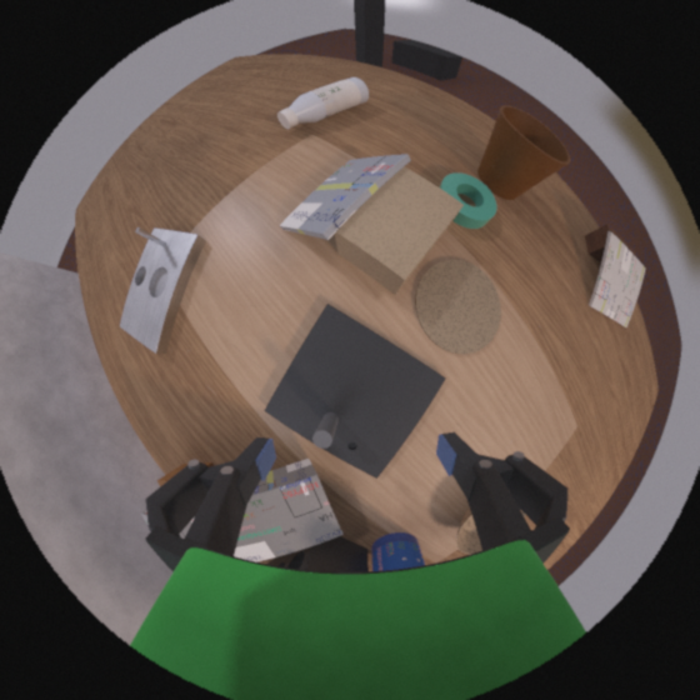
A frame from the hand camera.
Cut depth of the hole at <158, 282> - 0.9 cm
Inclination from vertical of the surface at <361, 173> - 54 degrees
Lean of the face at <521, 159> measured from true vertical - 8 degrees
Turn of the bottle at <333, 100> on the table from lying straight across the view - 40 degrees
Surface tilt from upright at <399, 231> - 90 degrees
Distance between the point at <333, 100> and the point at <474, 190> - 21.5 cm
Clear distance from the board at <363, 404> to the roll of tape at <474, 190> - 14.6 cm
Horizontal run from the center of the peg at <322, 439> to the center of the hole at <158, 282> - 24.5 cm
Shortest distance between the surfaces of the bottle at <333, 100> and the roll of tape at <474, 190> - 18.1 cm
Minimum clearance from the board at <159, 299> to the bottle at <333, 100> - 18.2 cm
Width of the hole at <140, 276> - 2.6 cm
